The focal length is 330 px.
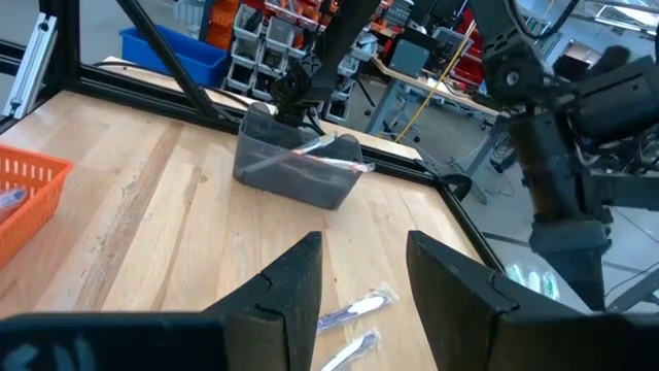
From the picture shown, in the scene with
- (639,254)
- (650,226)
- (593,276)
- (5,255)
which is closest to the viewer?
(5,255)

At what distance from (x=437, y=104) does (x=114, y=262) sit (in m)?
5.265

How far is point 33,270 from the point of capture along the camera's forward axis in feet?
0.952

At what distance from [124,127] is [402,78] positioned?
195.1 cm

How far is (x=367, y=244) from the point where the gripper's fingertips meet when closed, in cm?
39.8

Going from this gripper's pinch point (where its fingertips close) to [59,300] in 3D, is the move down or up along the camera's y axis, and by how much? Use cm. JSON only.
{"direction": "down", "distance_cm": 7.8}

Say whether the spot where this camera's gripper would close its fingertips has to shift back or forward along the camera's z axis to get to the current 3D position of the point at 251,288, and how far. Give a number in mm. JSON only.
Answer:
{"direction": "back", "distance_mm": 43}

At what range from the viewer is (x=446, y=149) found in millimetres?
3657

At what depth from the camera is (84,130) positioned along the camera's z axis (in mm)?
463

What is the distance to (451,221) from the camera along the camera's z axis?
660mm

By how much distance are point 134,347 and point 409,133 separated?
12.377ft

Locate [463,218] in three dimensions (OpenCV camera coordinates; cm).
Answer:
(26.4, 6.4, 65.8)

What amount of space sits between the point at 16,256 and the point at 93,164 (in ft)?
0.510

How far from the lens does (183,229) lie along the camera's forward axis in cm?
39.1

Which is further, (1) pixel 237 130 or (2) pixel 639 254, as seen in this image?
(2) pixel 639 254

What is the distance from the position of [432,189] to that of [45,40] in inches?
28.48

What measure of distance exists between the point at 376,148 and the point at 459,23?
15.291ft

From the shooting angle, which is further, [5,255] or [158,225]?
[158,225]

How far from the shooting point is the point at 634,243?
3.633m

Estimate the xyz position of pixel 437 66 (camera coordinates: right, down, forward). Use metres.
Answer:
(0.814, -0.924, 2.537)

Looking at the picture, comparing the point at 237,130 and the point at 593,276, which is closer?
the point at 593,276

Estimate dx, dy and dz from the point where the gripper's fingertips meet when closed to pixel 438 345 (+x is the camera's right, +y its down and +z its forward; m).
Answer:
(0.016, 0.021, -0.028)

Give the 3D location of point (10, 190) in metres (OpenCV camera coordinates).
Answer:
(-0.320, 0.003, 0.327)

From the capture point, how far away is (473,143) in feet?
13.917

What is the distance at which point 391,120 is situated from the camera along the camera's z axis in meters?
3.583

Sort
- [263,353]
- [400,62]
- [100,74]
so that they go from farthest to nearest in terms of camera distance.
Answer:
1. [400,62]
2. [100,74]
3. [263,353]

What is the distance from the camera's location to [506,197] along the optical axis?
335.5 cm
